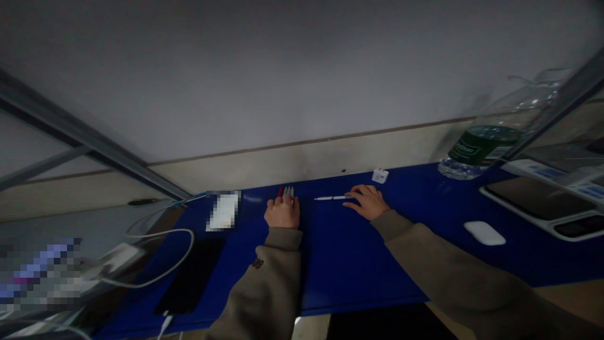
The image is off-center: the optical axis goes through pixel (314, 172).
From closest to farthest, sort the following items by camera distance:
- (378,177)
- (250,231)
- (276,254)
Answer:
(276,254), (250,231), (378,177)

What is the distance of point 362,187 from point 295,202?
0.630 feet

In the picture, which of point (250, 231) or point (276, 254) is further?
point (250, 231)

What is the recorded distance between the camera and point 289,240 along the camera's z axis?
0.333 meters

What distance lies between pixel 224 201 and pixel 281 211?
289mm

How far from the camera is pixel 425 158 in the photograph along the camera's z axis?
1.719 feet

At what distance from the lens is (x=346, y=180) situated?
0.548 metres

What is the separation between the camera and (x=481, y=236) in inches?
12.24

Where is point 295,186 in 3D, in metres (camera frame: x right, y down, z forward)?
(-0.066, 0.066, 0.534)

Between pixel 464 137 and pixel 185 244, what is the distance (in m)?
0.809

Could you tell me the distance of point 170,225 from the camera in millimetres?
469

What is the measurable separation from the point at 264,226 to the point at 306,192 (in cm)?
17.3

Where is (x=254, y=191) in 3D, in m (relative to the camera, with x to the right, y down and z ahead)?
(-0.210, 0.090, 0.537)

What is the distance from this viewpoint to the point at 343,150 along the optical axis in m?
0.471

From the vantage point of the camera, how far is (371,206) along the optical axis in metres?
0.364

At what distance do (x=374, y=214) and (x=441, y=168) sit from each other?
326 millimetres

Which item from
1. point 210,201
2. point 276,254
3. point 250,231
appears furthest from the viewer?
point 210,201

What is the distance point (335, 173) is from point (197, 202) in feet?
1.669

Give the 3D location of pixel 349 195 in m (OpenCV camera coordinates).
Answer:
(0.097, 0.086, 0.432)

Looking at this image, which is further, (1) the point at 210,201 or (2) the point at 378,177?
(1) the point at 210,201

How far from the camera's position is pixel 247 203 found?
19.66 inches

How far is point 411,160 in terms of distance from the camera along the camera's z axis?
0.520 m
